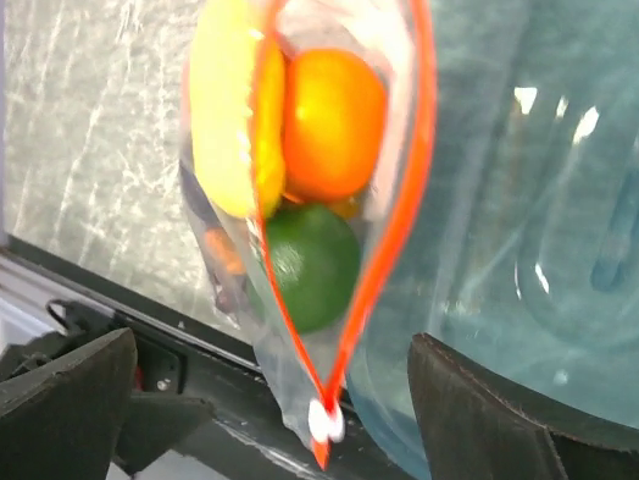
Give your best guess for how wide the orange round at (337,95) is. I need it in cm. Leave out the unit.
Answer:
5.3
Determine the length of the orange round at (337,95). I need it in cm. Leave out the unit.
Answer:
7.9
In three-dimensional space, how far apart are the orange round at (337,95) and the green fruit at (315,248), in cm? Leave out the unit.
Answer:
7.8
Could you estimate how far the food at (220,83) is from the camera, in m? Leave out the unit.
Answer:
0.231
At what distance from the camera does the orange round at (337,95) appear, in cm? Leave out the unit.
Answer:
24.2
